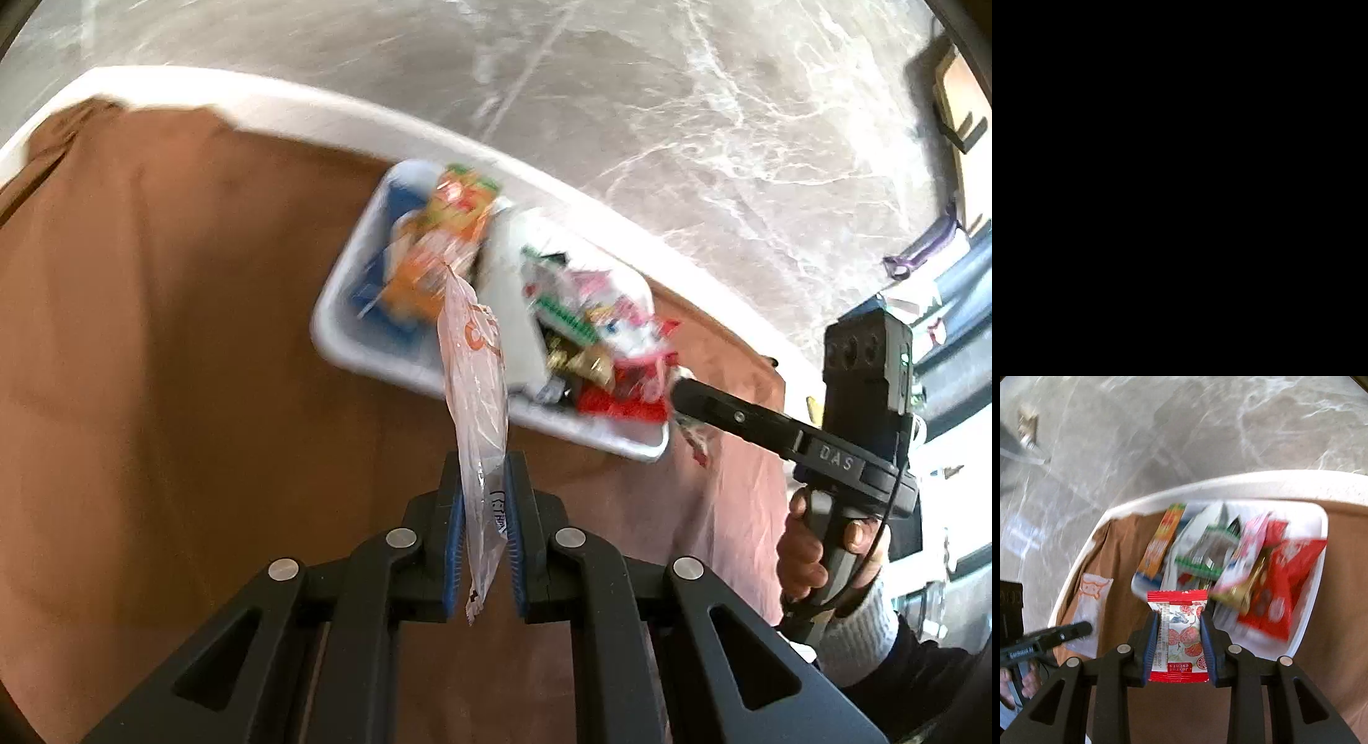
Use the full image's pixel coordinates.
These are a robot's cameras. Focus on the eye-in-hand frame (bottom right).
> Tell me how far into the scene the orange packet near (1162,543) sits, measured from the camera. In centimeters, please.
26.2 cm
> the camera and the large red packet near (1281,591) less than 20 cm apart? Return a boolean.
True
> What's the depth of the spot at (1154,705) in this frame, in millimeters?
186 mm
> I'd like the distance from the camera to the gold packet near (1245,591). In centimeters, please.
16.7 cm
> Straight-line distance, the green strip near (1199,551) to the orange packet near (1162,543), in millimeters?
77 mm
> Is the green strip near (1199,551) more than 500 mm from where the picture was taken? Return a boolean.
False
